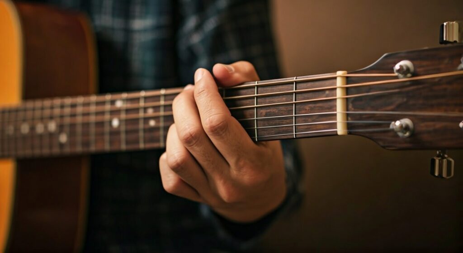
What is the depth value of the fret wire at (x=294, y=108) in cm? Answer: I'd say 44.6 cm.
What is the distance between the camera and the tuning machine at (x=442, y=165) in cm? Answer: Its depth is about 40.4 cm.
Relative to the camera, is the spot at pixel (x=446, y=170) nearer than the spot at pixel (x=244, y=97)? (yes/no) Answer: Yes.
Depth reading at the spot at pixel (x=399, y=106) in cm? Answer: Looks like 41.2 cm.
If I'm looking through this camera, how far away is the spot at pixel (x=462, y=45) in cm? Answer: The spot at pixel (x=462, y=45) sits about 38.9 cm away.
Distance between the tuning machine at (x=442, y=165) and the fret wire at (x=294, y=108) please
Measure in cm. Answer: I get 10.9 cm.
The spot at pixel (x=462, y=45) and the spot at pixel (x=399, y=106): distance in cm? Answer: 5.6 cm or so.
